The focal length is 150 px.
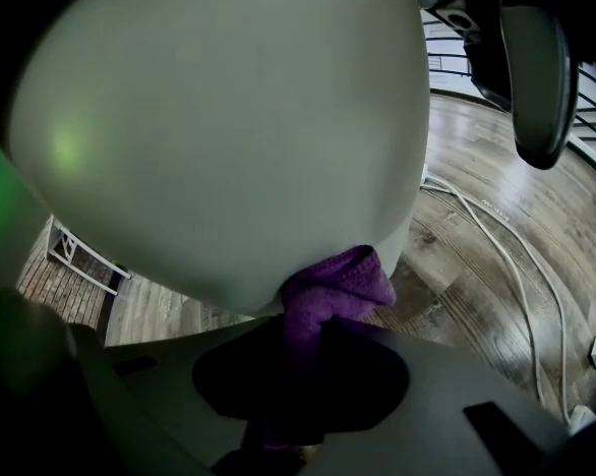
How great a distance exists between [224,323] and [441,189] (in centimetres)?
64.1

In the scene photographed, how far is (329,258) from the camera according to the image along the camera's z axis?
111mm

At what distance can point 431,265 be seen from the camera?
0.224m

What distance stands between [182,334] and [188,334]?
32 millimetres

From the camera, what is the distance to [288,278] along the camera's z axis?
11.4 centimetres

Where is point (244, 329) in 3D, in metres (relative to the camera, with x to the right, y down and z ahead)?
(-0.033, 0.055, 0.082)

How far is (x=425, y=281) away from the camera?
21.5cm

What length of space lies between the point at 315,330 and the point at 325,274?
3.8 cm

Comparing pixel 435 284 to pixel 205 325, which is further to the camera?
pixel 205 325

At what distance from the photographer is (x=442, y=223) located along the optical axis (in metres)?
0.257

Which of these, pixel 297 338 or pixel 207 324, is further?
pixel 207 324

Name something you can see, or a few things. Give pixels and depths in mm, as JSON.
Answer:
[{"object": "purple cloth", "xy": [335, 286], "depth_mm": 106}]

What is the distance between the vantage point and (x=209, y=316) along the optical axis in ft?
1.154

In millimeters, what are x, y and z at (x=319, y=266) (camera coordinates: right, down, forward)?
(16, 21, 107)

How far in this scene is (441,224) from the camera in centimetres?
25.8

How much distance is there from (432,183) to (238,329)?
1.650 ft

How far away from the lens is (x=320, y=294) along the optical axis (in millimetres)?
101

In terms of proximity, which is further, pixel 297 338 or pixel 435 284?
pixel 435 284
